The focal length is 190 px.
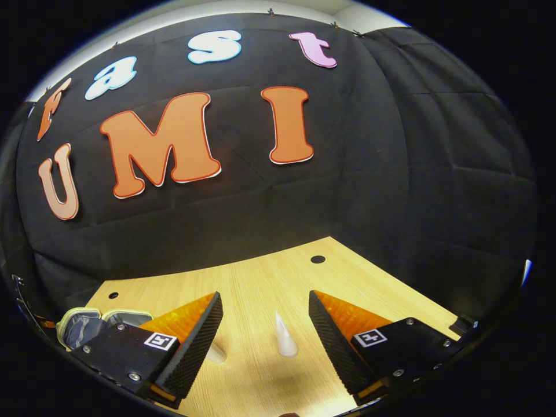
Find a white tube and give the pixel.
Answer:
(285, 339)

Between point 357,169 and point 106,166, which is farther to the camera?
point 357,169

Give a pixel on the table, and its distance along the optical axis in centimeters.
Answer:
(259, 284), 53.0 centimeters

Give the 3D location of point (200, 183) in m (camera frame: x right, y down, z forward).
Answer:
(-0.232, -0.088, 0.516)

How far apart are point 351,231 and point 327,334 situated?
76.5 centimetres

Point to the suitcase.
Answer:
(82, 325)

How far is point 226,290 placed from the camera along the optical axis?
507mm

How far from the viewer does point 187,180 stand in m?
0.50

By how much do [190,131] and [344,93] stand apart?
629 mm

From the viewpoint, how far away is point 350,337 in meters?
0.07

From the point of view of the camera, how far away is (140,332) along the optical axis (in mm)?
55

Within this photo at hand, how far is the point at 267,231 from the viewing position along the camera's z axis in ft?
2.14

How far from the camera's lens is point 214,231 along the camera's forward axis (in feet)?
1.91

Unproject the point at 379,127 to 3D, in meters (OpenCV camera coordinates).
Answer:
(0.424, -0.377, 0.611)

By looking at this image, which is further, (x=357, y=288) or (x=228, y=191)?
(x=228, y=191)

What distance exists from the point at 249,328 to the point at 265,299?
0.383 feet

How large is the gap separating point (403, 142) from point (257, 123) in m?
0.58

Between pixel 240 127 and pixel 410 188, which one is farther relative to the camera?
pixel 410 188

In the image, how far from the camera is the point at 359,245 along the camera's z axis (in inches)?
31.34

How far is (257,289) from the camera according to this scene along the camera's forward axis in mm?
504
